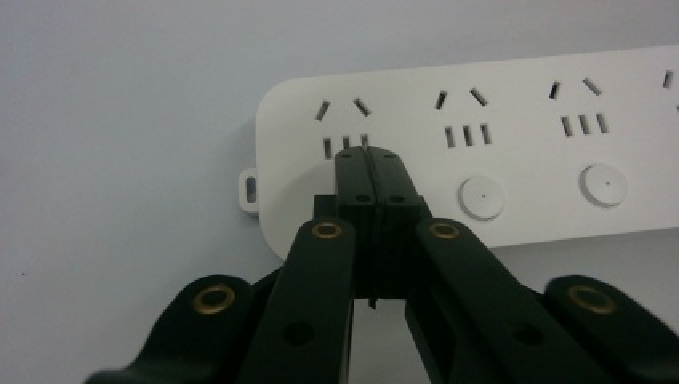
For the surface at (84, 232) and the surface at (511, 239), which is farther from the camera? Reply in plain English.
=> Looks like the surface at (84, 232).
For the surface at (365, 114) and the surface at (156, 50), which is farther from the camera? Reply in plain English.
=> Looks like the surface at (156, 50).
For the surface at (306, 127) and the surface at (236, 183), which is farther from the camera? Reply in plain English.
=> Looks like the surface at (236, 183).
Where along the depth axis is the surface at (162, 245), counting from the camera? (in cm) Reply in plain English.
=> Around 14.1 centimetres.
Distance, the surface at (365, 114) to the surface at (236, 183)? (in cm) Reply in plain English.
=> It's about 6.3 centimetres.
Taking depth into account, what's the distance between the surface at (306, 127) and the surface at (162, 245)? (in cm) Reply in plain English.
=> I'd say 7.7 centimetres.
